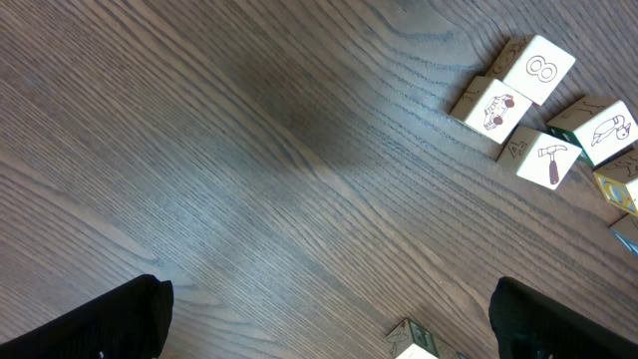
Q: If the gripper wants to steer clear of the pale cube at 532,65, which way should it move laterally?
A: left
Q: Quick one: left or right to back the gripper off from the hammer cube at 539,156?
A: left
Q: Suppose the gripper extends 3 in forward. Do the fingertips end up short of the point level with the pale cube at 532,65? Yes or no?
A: yes
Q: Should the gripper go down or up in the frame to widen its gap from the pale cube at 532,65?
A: down
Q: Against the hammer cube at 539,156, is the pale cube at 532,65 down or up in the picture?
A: up
